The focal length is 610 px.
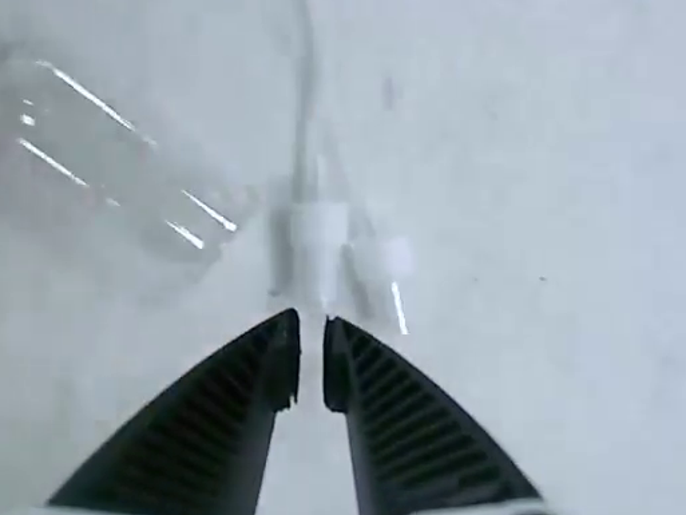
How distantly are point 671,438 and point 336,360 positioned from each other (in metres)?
0.23

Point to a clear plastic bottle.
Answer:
[90,150]

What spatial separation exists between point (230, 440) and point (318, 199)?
152 millimetres

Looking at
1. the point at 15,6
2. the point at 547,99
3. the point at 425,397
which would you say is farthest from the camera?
the point at 547,99

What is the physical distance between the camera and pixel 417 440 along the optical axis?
3.88 inches

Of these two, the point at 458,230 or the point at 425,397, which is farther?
the point at 458,230

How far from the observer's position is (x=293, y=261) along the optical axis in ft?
0.80

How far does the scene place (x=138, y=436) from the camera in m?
0.10

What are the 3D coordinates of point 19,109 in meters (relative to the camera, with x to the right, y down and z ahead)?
(-0.116, -0.053, 0.215)

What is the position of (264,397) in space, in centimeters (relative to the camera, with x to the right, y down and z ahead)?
(-1.5, 2.7, 11.7)

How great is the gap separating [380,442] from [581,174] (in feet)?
0.67

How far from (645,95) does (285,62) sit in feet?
0.52

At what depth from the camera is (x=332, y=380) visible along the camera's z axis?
0.13 m

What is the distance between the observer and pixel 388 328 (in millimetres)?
253

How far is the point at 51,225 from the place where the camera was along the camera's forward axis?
221 millimetres

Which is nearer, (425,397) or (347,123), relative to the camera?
(425,397)

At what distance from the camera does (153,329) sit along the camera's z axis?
0.23 metres

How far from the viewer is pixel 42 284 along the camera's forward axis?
0.727ft
